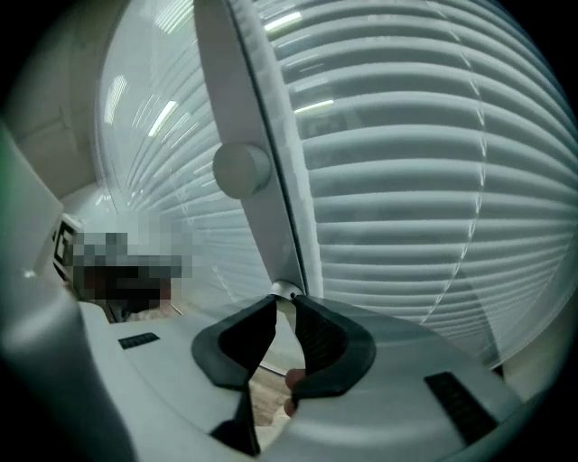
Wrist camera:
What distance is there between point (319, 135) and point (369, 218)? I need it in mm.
73 mm
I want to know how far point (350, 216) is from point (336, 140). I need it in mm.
55 mm
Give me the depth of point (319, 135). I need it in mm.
79 mm
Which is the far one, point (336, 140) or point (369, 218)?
point (369, 218)
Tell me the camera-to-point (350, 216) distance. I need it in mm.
98 mm
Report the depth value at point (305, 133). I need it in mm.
81 mm
